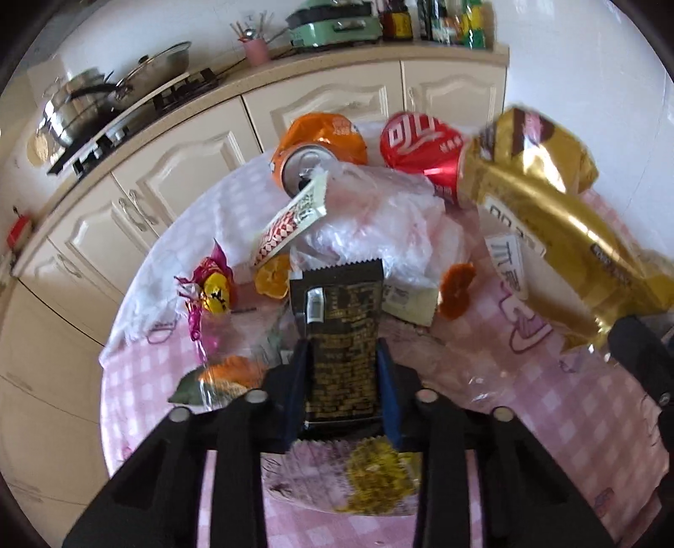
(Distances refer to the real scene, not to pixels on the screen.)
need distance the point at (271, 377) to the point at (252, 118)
Roughly 24.2 inches in a straight line.
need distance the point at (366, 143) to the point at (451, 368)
Roughly 9.7 inches in a straight line.
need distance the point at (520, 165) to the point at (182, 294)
Roughly 7.5 inches in a straight line.
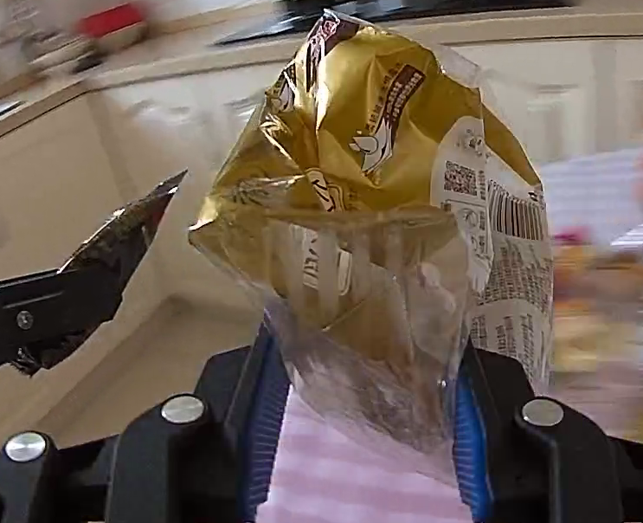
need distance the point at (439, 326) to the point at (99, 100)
Roughly 55.0 inches in a straight line.
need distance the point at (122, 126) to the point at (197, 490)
Roughly 54.2 inches in a straight line.
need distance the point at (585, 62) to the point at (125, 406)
Roughly 52.9 inches in a straight line.
